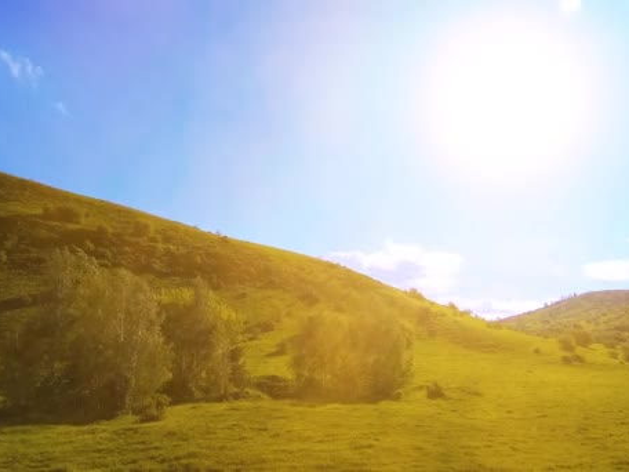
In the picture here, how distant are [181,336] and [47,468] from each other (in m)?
24.9

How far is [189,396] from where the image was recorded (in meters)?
50.3

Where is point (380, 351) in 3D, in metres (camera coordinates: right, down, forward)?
(8.63, 15.16, 61.75)

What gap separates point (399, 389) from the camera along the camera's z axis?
194ft

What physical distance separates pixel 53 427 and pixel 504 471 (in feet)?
108

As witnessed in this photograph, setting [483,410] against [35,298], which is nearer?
[483,410]

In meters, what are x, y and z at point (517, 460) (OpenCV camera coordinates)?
(13.87, 15.29, 31.78)

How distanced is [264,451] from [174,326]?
24700 millimetres

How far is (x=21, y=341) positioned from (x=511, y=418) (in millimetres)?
45730

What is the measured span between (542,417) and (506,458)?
17.7 metres

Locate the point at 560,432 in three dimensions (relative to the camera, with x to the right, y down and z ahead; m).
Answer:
(21.58, 17.24, 40.77)

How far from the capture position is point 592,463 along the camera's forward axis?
105ft

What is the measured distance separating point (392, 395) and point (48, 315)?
3784cm

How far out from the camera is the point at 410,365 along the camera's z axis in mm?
64594

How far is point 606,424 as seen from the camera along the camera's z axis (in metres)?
44.3

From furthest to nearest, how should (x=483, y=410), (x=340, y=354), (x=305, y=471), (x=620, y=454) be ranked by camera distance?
(x=340, y=354)
(x=483, y=410)
(x=620, y=454)
(x=305, y=471)

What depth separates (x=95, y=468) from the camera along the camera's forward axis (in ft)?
89.3

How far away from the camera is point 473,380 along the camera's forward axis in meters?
66.5

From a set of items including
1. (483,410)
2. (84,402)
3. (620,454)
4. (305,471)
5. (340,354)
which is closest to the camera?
(305,471)

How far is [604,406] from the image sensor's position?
5281cm

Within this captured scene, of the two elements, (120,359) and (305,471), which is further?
(120,359)

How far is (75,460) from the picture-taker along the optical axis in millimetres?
28620
